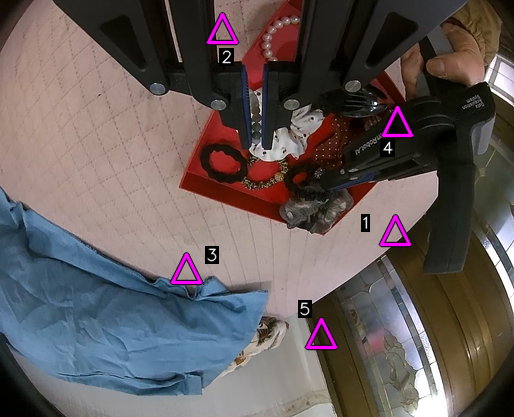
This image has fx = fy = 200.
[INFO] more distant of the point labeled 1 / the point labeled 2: The point labeled 1
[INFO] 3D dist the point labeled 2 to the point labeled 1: 58.3 centimeters
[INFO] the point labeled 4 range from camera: 8.7 centimeters
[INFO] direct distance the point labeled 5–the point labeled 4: 117.8 centimeters
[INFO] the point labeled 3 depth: 37.7 centimeters
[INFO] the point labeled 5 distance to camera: 87.9 centimeters
